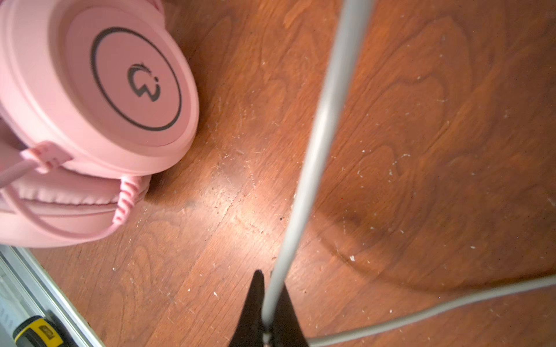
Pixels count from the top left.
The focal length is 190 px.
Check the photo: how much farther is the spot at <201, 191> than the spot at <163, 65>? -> It's 4.4 centimetres deeper.
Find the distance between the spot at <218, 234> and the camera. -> Estimated at 16.9 centimetres.
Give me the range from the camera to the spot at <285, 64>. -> That's 14.1 centimetres.
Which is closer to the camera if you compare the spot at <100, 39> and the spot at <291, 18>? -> I'd say the spot at <100, 39>.
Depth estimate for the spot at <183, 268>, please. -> About 18.3 centimetres.
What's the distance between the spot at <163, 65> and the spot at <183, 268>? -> It comes to 16.1 centimetres.
